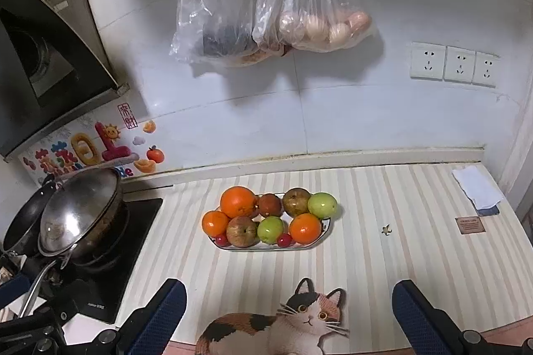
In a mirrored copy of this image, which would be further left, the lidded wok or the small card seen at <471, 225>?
the small card
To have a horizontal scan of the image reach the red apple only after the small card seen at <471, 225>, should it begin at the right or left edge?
right
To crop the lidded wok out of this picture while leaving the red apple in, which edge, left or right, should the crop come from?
left
